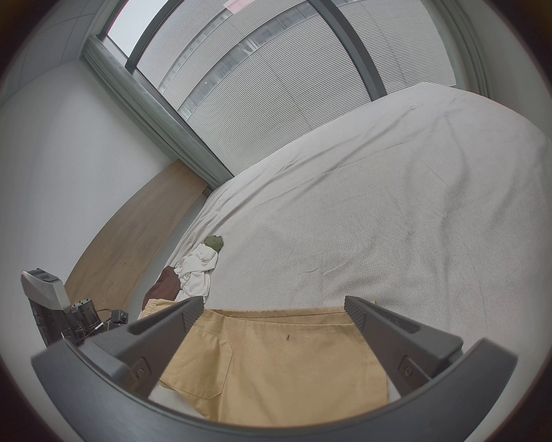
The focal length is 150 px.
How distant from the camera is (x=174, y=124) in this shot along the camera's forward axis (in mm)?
967

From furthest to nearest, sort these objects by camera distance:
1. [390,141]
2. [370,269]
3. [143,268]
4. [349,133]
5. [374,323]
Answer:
[143,268] > [349,133] > [390,141] > [370,269] > [374,323]

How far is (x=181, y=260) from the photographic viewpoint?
0.575 meters

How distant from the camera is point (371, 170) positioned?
33.2 centimetres

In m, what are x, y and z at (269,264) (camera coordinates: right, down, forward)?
(-0.015, 0.099, 0.341)

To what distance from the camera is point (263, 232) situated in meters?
0.442

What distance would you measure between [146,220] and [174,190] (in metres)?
0.354

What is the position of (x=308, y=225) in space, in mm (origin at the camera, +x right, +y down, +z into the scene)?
(75, 11, 347)

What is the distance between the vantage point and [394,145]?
33.3cm

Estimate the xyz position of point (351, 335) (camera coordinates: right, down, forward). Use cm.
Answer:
(9.6, 14.5, 15.3)

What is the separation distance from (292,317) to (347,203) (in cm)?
25.3

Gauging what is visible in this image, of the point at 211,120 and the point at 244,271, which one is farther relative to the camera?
the point at 211,120

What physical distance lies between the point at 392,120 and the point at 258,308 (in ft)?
2.410

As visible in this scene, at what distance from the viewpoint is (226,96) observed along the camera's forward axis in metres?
0.922

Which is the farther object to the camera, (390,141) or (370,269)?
(390,141)

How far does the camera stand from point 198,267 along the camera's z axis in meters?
0.468

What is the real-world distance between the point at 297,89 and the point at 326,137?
559mm

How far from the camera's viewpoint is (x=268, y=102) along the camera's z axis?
937mm

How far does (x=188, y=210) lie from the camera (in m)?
1.198

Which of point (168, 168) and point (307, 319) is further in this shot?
point (168, 168)

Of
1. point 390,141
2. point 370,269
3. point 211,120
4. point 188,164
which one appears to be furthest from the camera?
point 188,164

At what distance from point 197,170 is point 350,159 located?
130.8cm

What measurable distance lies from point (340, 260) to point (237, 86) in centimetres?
127.6
